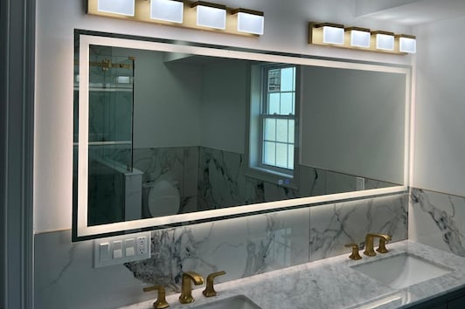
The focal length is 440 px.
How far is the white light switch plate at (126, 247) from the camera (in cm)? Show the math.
Edge pixels: (93, 253), (151, 243)
True size ≈ 23.9 cm
Apparent size = √((151 − 93)² + (253 − 243)²) = 59 px
Depth = focal length × true size ÷ apparent size = 440 × 23.9 ÷ 59 = 178.2 cm
